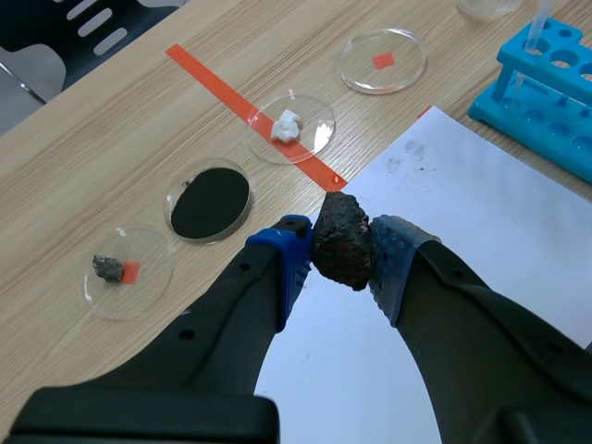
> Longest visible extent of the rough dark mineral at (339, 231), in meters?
0.036
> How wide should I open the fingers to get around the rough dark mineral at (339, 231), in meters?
0.021
